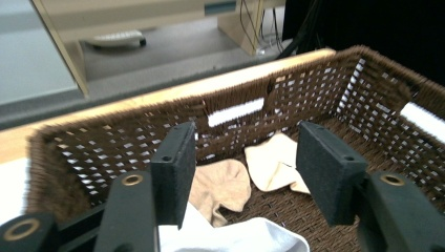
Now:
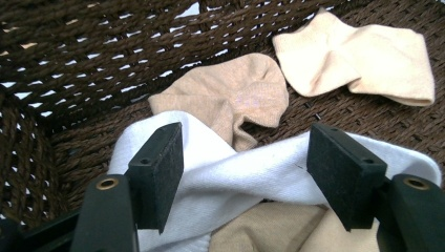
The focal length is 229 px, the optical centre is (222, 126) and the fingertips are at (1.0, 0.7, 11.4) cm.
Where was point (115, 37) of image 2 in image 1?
[145, 143]
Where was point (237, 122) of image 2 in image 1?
[215, 207]
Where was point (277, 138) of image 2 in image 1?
[242, 218]
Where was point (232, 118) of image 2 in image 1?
[212, 204]
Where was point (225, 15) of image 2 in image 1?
[213, 139]
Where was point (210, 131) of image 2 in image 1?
[198, 213]
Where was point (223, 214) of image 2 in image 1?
out of view
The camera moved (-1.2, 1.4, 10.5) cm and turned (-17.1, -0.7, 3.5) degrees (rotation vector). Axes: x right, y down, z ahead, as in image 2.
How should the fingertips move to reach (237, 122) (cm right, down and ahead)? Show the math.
Same point in image 1: (215, 207)
Lens distortion: small
With the camera's turn undone = (215, 207) rotated by (17.1, 0.7, -3.5) degrees = (221, 136)
Shift in x = 221 − 237 = -16 px
Pixels from centre = 221 − 222 = -1 px
Depth = (focal length × move right − pixels from centre × move ahead) ÷ shift = (229 × (-1.2) − (-1) × 10.5) ÷ (-16) = (-274.8 − (-10.5)) ÷ (-16) = -264.3 ÷ (-16) = 16.5 cm
Right of the camera = (x − centre x) × depth ÷ focal length = (237 − 222) × 16.5 ÷ 229 = 1.1 cm
Down from the camera = (y − centre y) × depth ÷ focal length = (122 − 126) × 16.5 ÷ 229 = -0.3 cm
From the fingertips = (right, down, depth) − fingertips = (1.1, -0.3, 16.5) − (1.0, 0.7, 11.4) = (0.1, -1.0, 5.1) cm
Is that point where the fingertips would close? no
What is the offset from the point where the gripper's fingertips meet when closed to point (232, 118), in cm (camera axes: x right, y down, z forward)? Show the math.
Same point in image 1: (212, 204)
Lens distortion: small
With the camera's turn undone = (212, 204) rotated by (17.1, 0.7, -3.5) degrees = (218, 133)
Shift in y = 133 − 118 = 15 px
Pixels from centre = 133 − 126 = 7 px
Depth = (focal length × move down − pixels from centre × move ahead) ÷ shift = (229 × 1.4 − 7 × 10.5) ÷ 15 = (320.6 − 73.5) ÷ 15 = 247.1 ÷ 15 = 16.5 cm
Right of the camera = (x − centre x) × depth ÷ focal length = (232 − 222) × 16.5 ÷ 229 = 0.7 cm
Down from the camera = (y − centre y) × depth ÷ focal length = (118 − 126) × 16.5 ÷ 229 = -0.6 cm
From the fingertips = (right, down, depth) − fingertips = (0.7, -0.6, 16.5) − (1.0, 0.7, 11.4) = (-0.3, -1.3, 5.1) cm
Is that point where the fingertips would close? no
